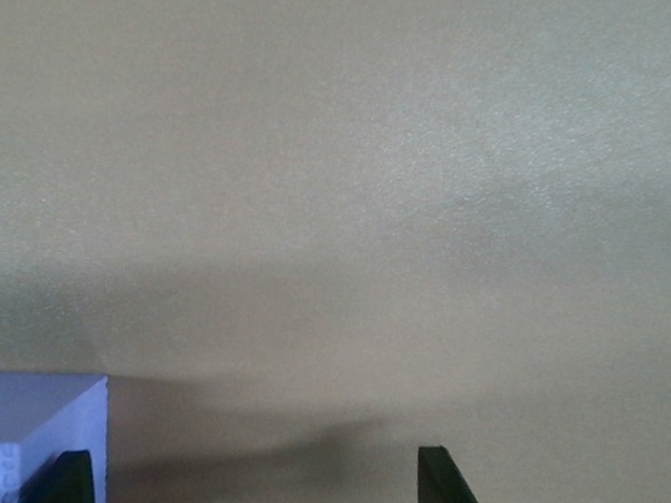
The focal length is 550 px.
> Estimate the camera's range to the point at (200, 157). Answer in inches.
From where the picture was taken, the point at (200, 157) is about 7.0 in away.
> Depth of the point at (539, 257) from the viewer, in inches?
The range from the camera to the point at (539, 257) is 7.2 in.
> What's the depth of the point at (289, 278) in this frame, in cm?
Along the camera's viewing axis, the point at (289, 278) is 18.0 cm out.
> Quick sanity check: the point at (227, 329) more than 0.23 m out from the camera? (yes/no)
No
